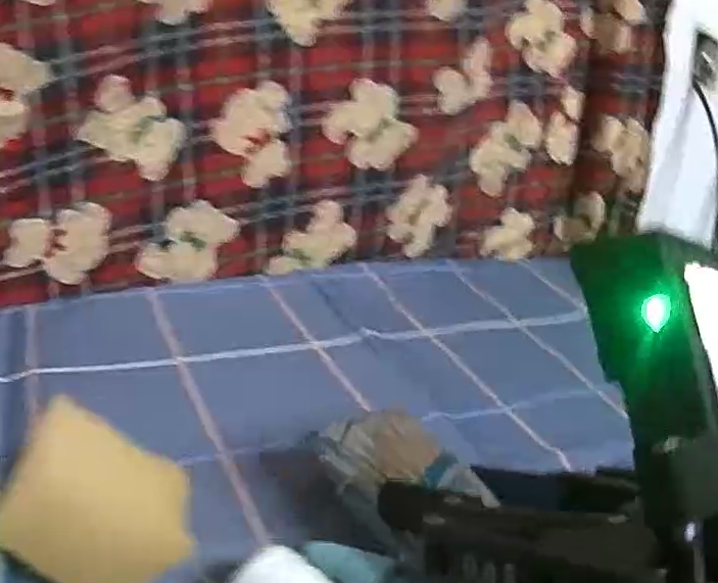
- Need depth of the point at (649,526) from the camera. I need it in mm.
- Looks like 136 millimeters.
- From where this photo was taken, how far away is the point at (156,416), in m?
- Looks like 0.307 meters.
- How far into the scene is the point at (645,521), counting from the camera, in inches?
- I'd estimate 5.4 inches.
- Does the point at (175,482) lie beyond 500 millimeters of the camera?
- No.
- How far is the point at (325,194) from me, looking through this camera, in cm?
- It's about 49.3 centimeters away.
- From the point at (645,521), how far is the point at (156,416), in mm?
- About 247 millimeters apart.
